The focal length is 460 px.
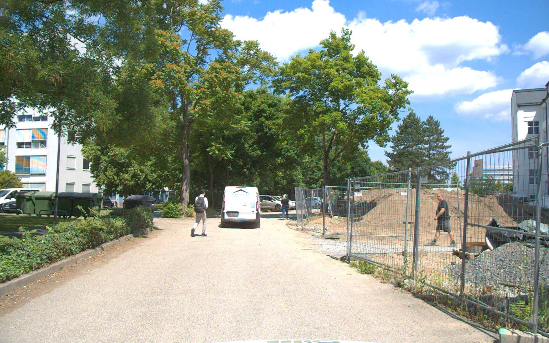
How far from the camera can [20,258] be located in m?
7.58

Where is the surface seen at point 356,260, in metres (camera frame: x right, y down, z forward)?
(1.93, 2.19, 11.54)

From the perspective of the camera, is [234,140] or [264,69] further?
[234,140]

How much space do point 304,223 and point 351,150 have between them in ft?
30.3

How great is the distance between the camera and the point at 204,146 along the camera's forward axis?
110 feet

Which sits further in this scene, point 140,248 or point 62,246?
point 140,248

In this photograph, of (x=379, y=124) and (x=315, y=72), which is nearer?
(x=379, y=124)

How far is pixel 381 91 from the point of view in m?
29.4

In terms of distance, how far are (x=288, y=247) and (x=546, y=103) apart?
74.2m

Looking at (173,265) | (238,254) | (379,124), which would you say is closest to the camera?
(173,265)

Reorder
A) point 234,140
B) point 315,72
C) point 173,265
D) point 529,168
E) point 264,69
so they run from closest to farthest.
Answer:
point 529,168 → point 173,265 → point 315,72 → point 264,69 → point 234,140

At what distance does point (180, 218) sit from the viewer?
2818 centimetres

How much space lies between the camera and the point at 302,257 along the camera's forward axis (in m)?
12.2

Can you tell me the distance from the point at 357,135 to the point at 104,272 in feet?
66.1

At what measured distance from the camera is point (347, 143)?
29423 millimetres

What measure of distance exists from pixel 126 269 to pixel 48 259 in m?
1.40

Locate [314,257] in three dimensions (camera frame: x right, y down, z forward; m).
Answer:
(0.94, 2.23, 12.15)

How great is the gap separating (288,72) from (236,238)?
14326mm

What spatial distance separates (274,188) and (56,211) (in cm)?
3760

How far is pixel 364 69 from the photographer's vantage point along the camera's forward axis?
31.1 meters

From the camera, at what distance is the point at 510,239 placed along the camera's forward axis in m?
10.7

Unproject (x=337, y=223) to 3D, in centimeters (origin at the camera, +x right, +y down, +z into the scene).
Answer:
(312, 279, 2461)

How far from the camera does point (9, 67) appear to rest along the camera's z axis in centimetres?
866
